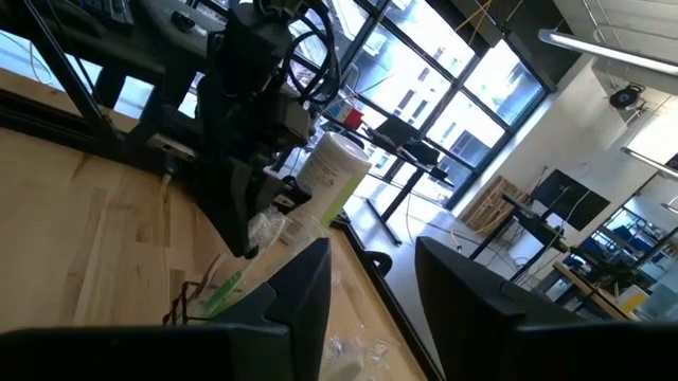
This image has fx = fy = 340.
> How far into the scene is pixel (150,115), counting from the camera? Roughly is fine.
I'd say 10 inches.
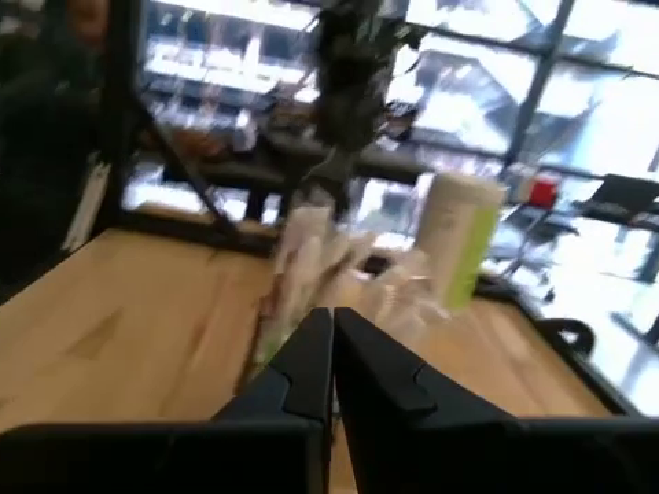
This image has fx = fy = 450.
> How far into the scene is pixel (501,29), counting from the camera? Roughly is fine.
I'd say 132 inches.
